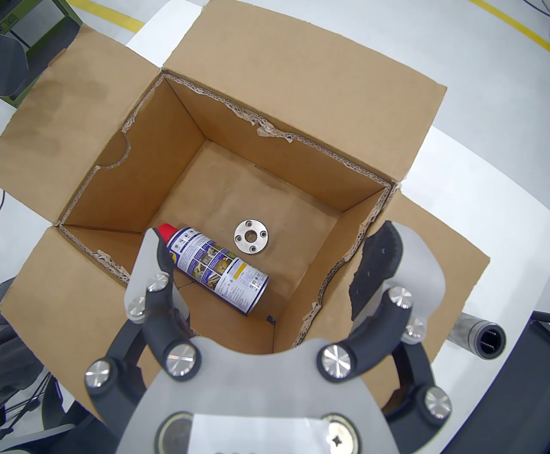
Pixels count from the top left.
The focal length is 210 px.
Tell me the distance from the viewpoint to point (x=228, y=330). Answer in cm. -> Approx. 23.3 cm.
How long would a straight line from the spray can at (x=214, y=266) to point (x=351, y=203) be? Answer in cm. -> Approx. 21.5 cm.
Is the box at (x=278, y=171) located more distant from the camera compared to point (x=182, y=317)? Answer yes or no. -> Yes.
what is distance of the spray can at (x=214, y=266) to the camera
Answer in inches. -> Approx. 11.5 in.
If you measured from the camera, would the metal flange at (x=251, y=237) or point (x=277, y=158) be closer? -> Point (x=277, y=158).
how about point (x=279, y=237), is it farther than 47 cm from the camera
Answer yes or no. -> No.
